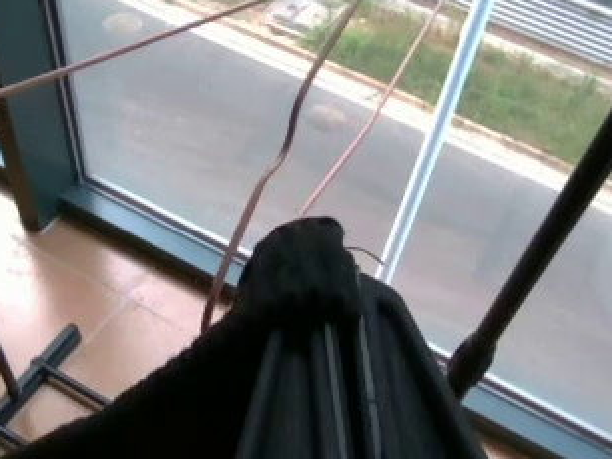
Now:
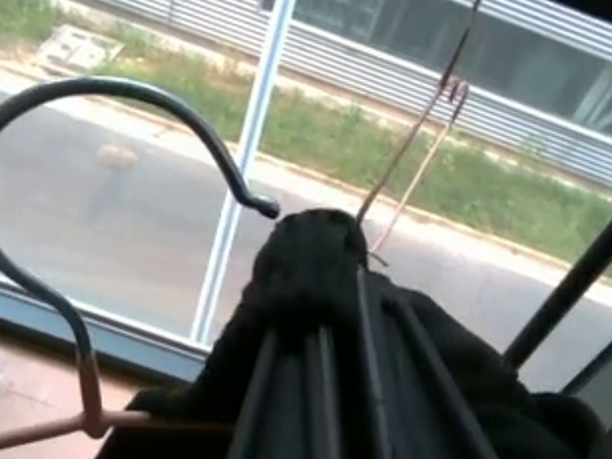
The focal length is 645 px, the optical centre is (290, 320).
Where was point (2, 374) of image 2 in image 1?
[136, 289]
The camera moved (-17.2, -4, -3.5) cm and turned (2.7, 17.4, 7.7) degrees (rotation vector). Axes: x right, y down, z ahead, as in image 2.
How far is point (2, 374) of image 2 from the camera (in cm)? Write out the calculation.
Match in image 1: (136, 289)
Lens distortion: small
With the camera's turn undone = (136, 289) rotated by (-2.7, -17.4, -7.7) degrees = (-95, 356)
Shift in x = -95 - 2 = -97 px
Pixels from centre = -95 - 290 = -385 px
Depth = (focal length * move right - pixels from centre * move ahead) / shift = (645 * (-17.2) - (-385) * (-3.5)) / (-97) = (-11094 - 1347.5) / (-97) = -12441.5 / (-97) = 128.3 cm
